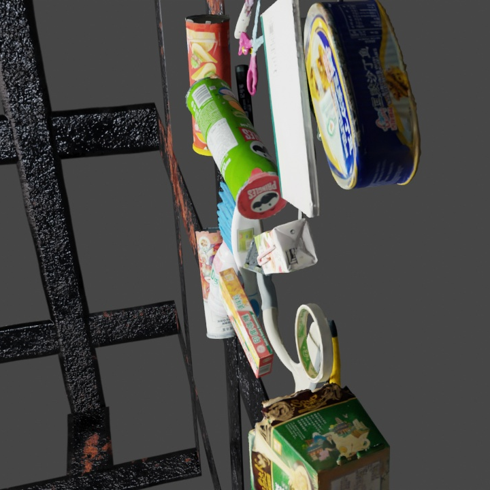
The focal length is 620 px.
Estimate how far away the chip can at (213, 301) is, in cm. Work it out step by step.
Edges: (212, 231), (222, 339)
True size across the view ≈ 21.6 cm
Size in the image = √((222 − 212)² + (339 − 231)²) = 108 px
Depth = focal length × true size ÷ size in the image = 620 × 21.6 ÷ 108 = 124.0 cm
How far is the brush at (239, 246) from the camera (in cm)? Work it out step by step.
Edges: (222, 181), (260, 316)
True size across the view ≈ 22.3 cm
Size in the image = √((260 − 222)² + (316 − 181)²) = 140 px
Depth = focal length × true size ÷ size in the image = 620 × 22.3 ÷ 140 = 98.8 cm
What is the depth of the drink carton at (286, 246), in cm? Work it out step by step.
Edges: (256, 259), (313, 243)
True size across the view ≈ 7.0 cm
Size in the image = √((313 − 256)² + (259 − 243)²) = 59 px
Depth = focal length × true size ÷ size in the image = 620 × 7.0 ÷ 59 = 73.6 cm
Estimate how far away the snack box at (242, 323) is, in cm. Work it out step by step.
Edges: (221, 270), (268, 373)
True size across the view ≈ 17.2 cm
Size in the image = √((268 − 221)² + (373 − 270)²) = 113 px
Depth = focal length × true size ÷ size in the image = 620 × 17.2 ÷ 113 = 94.4 cm
